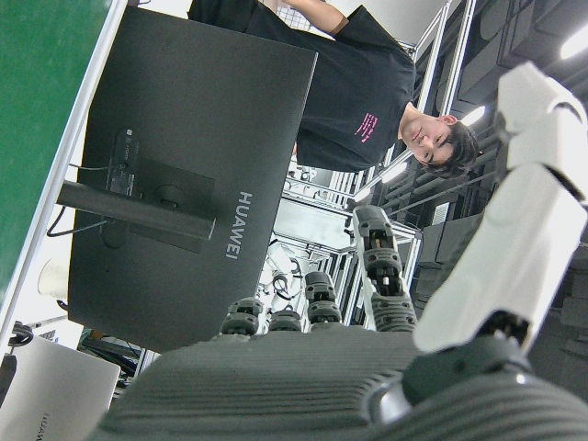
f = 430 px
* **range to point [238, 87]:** 0.599 m.
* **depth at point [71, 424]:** 0.741 m.
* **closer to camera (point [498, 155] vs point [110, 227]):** Point [498, 155].
